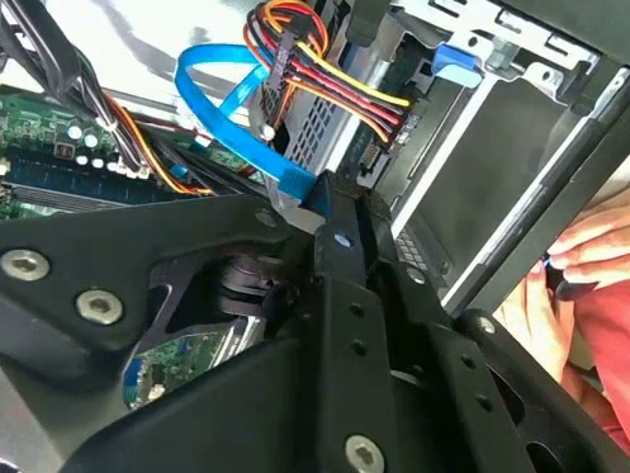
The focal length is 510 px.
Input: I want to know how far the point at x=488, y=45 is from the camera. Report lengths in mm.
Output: 171
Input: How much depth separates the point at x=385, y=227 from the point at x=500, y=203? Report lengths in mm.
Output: 103
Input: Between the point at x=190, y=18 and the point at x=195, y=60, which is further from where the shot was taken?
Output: point at x=190, y=18
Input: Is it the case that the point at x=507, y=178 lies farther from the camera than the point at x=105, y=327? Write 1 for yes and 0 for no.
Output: 1
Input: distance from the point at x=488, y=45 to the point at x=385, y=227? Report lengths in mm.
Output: 78
